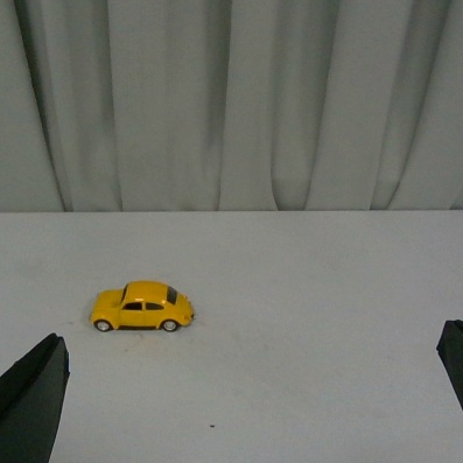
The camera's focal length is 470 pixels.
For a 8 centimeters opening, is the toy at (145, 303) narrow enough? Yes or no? Yes
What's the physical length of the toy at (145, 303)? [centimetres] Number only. 9.8
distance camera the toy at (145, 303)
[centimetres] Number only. 44.7
